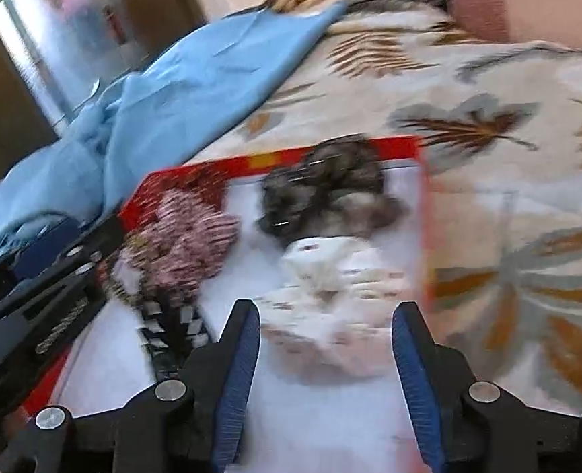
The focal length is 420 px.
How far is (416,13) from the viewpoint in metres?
0.55

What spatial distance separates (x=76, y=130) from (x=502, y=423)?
695 millimetres

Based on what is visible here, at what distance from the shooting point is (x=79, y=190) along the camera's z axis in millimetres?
415

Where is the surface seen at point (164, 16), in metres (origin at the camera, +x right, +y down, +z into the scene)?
(-0.399, -0.659, 1.092)

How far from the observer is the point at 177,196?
31.8 cm

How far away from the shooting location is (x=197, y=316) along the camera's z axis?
0.23 metres

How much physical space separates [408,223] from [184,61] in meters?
0.58

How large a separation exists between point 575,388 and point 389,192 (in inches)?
7.91

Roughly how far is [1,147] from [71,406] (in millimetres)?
896

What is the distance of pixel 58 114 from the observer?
0.95 metres

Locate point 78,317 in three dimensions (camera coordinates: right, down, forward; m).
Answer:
(-0.089, 0.035, 0.154)

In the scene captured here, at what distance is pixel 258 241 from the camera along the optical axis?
0.31 metres

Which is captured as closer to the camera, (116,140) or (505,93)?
(505,93)

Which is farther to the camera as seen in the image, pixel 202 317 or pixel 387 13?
pixel 387 13

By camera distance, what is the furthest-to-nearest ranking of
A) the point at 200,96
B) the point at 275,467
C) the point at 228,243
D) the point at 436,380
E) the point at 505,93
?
1. the point at 200,96
2. the point at 505,93
3. the point at 228,243
4. the point at 275,467
5. the point at 436,380

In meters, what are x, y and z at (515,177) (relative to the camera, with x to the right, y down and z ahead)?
(0.168, -0.042, 0.277)

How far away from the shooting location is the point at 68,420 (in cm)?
7.0

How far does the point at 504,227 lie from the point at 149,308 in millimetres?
232

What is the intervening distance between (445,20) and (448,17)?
0.01 m

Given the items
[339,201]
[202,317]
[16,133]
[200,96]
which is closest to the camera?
[202,317]

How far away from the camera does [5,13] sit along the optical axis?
0.74 m

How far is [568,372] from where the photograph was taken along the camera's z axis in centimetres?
17.5

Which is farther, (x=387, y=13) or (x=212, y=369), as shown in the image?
(x=387, y=13)
